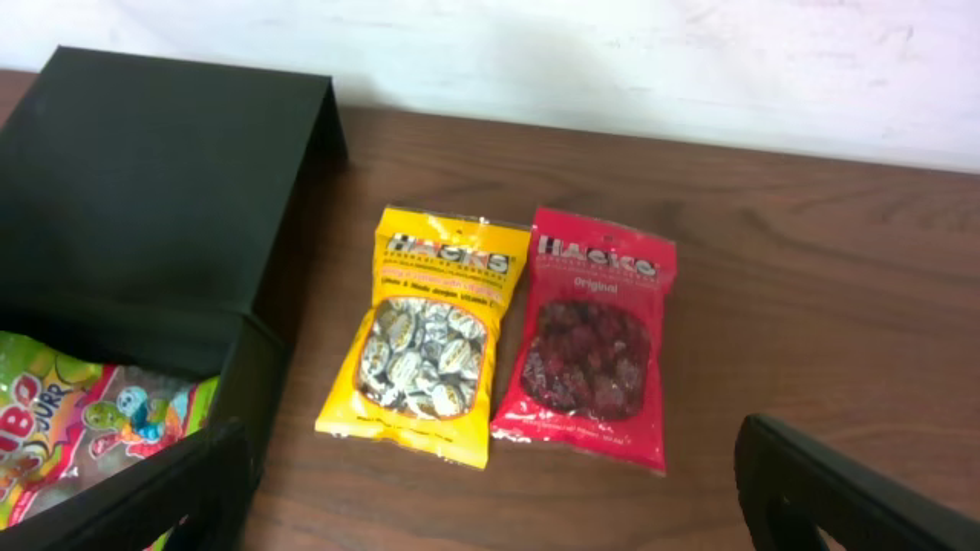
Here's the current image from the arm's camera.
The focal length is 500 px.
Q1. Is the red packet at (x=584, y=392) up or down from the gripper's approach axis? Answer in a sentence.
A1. Go down.

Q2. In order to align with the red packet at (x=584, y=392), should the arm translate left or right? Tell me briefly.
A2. Hmm, right.

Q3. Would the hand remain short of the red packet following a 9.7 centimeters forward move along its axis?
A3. Yes.

